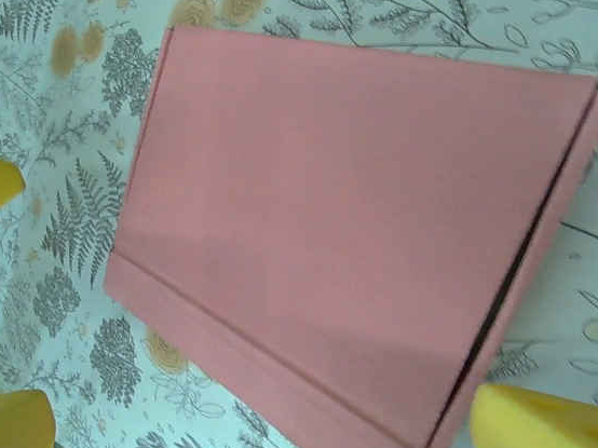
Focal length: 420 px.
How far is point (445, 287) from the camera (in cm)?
13.9
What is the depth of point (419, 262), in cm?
14.4
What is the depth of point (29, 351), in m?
0.373
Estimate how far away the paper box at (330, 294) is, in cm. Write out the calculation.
True size ≈ 15.7 cm
Opposite edges: (294, 443), (389, 52)
Apparent size = sqrt((389 - 294)^2 + (443 - 52)^2) = 402 px
Depth = focal length * true size / apparent size = 420 * 15.7 / 402 = 16.4 cm
